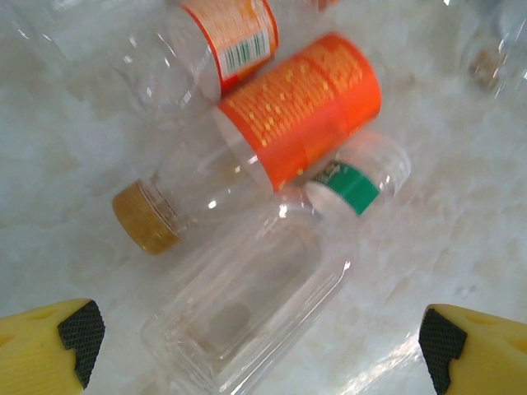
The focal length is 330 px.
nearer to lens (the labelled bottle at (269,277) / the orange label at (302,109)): the orange label
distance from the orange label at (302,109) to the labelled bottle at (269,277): 0.103 m
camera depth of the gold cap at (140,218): 0.158 m
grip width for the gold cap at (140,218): 0.018 m
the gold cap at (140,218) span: 0.037 m
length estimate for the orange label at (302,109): 0.074 m
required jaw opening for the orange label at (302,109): 0.052 m
